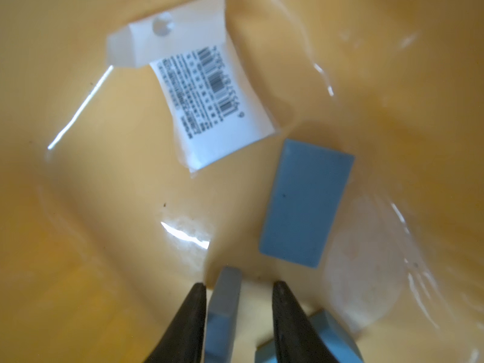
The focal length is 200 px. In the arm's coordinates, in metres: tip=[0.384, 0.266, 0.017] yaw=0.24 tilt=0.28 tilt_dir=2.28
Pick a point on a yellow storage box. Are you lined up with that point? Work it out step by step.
Yellow storage box: pixel (36, 220)
Going straight down, the gripper lands at: (235, 296)
Offset right in the picture ≈ -0.093 m
Offset up in the picture ≈ 0.032 m
Picture right, in the arm's axes = (cos(yaw), sin(yaw)) = (cos(0.24), sin(0.24)) = (0.971, 0.238)
Picture up, in the arm's axes = (-sin(yaw), cos(yaw)) = (-0.238, 0.971)
Move = offset right × picture right + offset up × picture up = -0.093 × (0.971, 0.238) + 0.032 × (-0.238, 0.971) = (-0.098, 0.009) m
New position = tip + move = (0.384, 0.266) + (-0.098, 0.009) = (0.286, 0.275) m
Length of the move = √((-0.098)² + 0.009²) = 0.098 m
Lined up (within 0.02 m)? 0.098 ≥ 0.02, so no
